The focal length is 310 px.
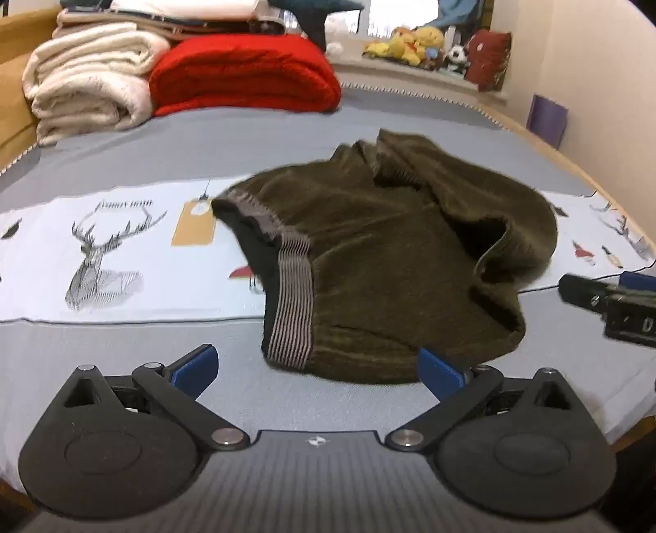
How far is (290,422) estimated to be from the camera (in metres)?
0.232

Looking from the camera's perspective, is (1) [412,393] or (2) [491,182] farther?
(2) [491,182]

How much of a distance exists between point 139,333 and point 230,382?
0.116 metres

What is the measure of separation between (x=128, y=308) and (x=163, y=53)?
85.1 cm

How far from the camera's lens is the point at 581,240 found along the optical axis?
1.628 feet

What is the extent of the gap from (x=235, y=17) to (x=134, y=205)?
0.705 metres

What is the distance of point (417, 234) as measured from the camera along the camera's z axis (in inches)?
15.64

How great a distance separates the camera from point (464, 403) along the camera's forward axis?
71 millimetres

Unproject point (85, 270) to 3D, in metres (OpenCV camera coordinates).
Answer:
(-0.322, -0.003, 0.330)

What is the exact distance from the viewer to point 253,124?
0.729m

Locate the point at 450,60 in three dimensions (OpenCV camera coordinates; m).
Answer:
(0.730, -1.186, 1.286)

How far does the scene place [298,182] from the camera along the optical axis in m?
0.456

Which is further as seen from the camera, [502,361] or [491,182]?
[491,182]

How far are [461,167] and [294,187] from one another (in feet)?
1.057

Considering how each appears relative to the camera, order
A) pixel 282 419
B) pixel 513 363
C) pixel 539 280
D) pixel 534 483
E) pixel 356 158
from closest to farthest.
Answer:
pixel 534 483 → pixel 282 419 → pixel 513 363 → pixel 539 280 → pixel 356 158

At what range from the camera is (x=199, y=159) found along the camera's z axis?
22.42 inches

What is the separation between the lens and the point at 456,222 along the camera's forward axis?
0.410 m

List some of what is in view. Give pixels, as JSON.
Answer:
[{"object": "white deer-print band", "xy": [102, 254]}]
